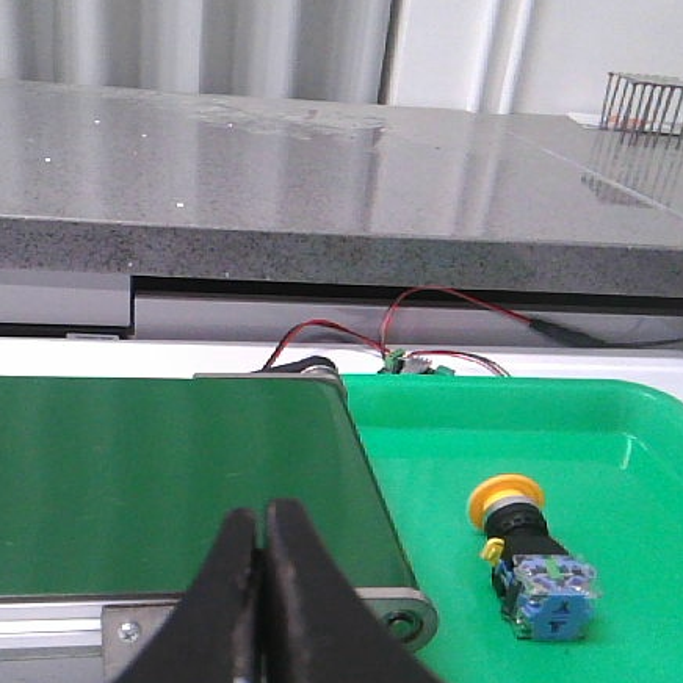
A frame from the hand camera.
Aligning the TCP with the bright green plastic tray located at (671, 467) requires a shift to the right.
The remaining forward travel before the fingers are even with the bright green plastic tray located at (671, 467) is 12.2 inches.
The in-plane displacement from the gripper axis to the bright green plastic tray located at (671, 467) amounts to 9.4 inches to the right and 6.0 inches down.
